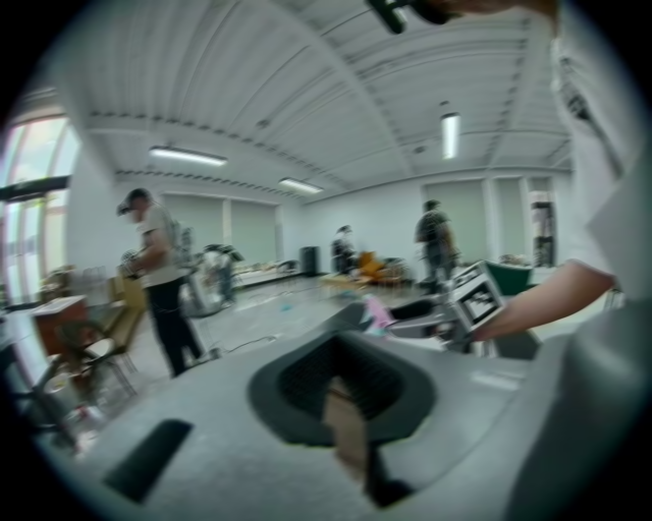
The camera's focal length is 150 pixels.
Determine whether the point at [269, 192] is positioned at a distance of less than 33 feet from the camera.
Yes.
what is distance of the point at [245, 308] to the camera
8.7 feet.
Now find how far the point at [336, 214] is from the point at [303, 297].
9.8 feet.
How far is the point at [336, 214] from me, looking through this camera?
16.3 feet.
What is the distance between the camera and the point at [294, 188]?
15.4 feet.
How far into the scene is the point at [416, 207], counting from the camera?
12.0 feet.
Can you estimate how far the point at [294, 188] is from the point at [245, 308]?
12.7 feet.
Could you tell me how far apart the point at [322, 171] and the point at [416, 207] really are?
8.6 feet.
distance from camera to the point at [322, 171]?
11.6 feet.
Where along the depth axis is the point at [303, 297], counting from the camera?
10.8 feet.
